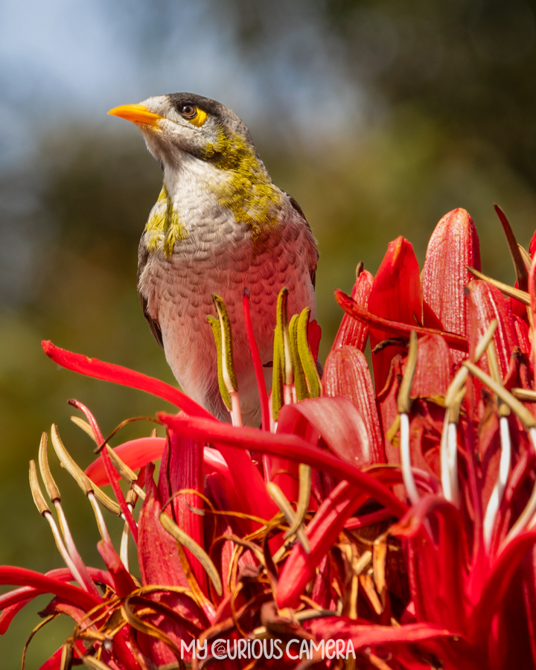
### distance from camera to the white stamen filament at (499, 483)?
395 mm

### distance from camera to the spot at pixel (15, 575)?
426 mm

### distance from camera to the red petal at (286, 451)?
392 mm

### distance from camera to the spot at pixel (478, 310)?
431 mm

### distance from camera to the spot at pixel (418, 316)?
456 mm

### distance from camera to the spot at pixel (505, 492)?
401 mm

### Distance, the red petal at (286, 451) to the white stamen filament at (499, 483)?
74 mm

